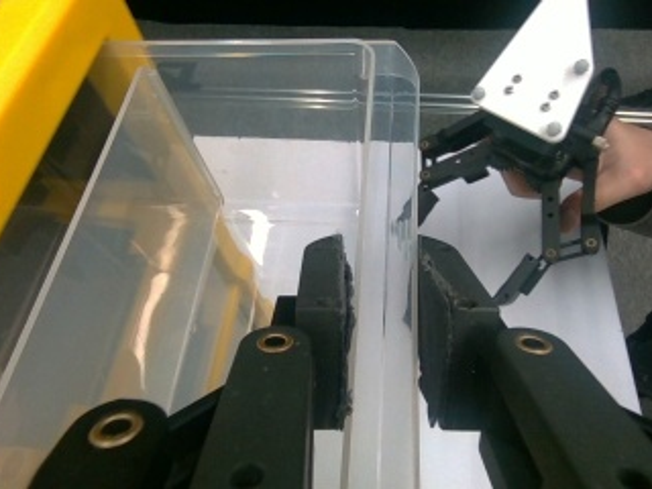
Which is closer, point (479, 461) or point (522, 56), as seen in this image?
point (522, 56)

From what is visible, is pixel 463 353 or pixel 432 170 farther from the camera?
pixel 432 170

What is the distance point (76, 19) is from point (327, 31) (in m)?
1.497

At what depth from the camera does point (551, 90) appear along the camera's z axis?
0.229 meters

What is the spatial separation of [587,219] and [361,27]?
139.1cm

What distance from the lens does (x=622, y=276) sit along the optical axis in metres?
1.196

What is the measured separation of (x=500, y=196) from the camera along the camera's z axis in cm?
43.8

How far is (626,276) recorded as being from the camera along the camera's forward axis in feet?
3.921

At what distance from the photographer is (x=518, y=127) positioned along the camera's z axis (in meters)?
0.237

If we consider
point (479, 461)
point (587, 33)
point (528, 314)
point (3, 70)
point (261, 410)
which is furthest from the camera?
point (528, 314)

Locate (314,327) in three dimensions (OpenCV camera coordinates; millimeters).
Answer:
(-2, 14, 78)

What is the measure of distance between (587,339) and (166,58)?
390 mm

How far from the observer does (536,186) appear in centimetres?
28.2

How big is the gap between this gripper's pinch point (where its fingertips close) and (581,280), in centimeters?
35.7

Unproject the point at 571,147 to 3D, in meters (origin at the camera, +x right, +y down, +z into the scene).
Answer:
(0.144, -0.057, 0.254)

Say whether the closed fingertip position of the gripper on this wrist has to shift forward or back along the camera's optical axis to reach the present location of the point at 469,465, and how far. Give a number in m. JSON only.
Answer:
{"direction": "forward", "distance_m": 0.220}

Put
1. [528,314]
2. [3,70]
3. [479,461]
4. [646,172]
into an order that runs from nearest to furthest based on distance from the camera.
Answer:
1. [3,70]
2. [646,172]
3. [479,461]
4. [528,314]

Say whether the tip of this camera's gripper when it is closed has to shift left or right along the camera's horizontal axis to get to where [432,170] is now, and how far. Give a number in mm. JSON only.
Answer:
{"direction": "right", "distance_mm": 63}

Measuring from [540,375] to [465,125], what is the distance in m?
0.266

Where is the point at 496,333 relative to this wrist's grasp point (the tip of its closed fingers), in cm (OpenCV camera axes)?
(1.5, 0.7, -4.1)

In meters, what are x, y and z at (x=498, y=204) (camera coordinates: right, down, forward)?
(0.171, -0.039, 0.434)

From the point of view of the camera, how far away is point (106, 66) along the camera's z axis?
4.90 inches

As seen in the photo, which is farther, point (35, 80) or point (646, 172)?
point (646, 172)

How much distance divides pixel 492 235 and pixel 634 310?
1.010 metres

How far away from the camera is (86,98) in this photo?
0.473 feet

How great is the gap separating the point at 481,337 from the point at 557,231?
227 millimetres

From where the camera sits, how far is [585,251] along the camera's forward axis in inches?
10.41
